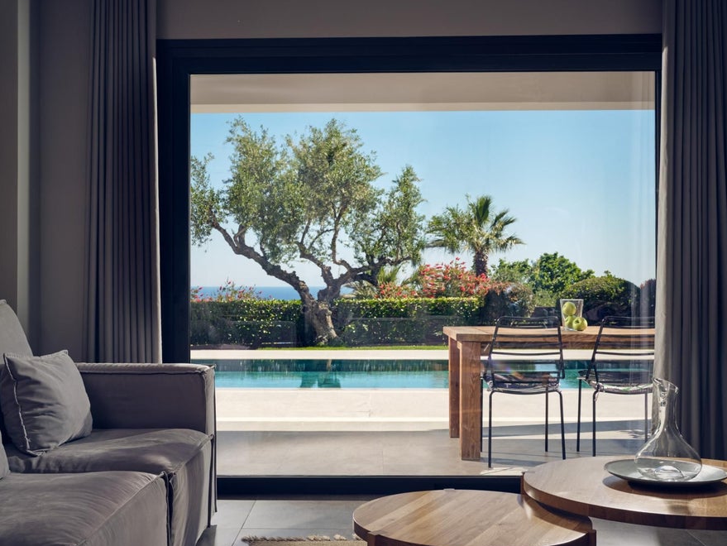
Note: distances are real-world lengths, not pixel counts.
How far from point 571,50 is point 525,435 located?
202 cm

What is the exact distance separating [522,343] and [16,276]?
8.48ft

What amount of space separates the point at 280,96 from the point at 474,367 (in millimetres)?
1774

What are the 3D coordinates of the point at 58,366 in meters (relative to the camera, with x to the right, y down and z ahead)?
(-1.19, 0.36, 2.97)

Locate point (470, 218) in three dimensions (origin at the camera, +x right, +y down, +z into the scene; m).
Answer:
(0.56, -0.29, 4.10)

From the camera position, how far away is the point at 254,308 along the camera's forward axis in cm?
410

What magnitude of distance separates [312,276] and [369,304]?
337 millimetres

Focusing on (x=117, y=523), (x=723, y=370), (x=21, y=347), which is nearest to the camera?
(x=117, y=523)

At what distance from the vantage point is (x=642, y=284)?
13.4 ft

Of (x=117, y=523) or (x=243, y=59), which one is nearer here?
(x=117, y=523)

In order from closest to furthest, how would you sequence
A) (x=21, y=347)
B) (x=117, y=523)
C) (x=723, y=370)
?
(x=117, y=523) < (x=21, y=347) < (x=723, y=370)

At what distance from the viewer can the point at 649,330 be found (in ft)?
13.4

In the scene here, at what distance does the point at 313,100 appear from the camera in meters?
4.12

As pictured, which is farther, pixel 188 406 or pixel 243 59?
pixel 243 59

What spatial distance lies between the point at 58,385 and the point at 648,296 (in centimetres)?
293

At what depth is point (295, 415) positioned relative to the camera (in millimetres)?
4093

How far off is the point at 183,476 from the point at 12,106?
2.14 metres

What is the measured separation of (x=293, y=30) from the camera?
4.02 metres

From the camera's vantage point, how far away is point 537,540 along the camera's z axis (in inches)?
77.6

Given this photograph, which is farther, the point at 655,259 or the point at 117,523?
the point at 655,259

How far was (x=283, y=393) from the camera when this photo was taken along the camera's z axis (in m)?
4.10

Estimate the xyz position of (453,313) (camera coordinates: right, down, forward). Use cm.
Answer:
(48, 21, 410)

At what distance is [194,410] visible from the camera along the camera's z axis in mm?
3242
